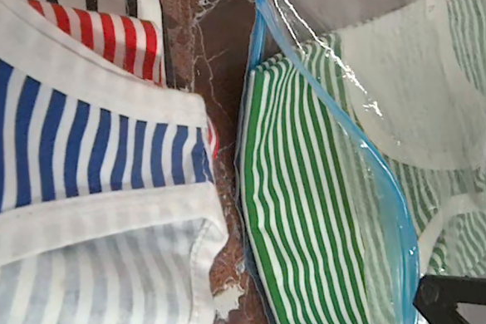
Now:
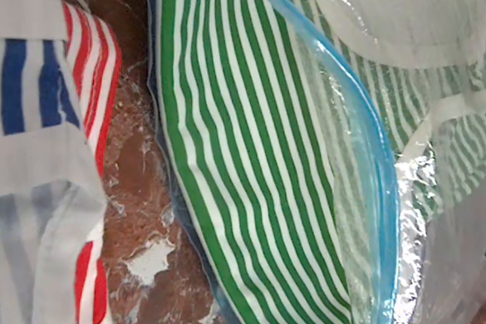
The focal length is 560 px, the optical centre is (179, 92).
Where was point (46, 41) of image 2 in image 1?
[198, 128]
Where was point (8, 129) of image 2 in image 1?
[176, 181]
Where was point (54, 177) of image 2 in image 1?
[198, 215]
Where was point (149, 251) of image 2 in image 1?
[225, 292]
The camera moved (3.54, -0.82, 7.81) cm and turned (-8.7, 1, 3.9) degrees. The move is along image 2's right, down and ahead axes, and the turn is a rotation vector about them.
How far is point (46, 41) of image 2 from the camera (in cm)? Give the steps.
Match in image 1: (198, 128)
Lens distortion: small
Without the rotation = (198, 128) rotated by (8.7, -1, -3.9) degrees = (188, 42)
Parallax in x = 188 - 46 = 142 px
Pixels from centre = 188 - 179 = 9 px
Depth = (focal length * move right - pixels from centre * move ahead) / parallax = (560 * 3.54 - 9 * 7.81) / 142 = (1982.4 - 70.29) / 142 = 1912.11 / 142 = 13.5 cm
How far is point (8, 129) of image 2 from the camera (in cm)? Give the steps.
Match in image 1: (176, 181)
Lens distortion: small, but non-square pixels can throw off triangulation
Depth by eye ≈ 12.8 cm
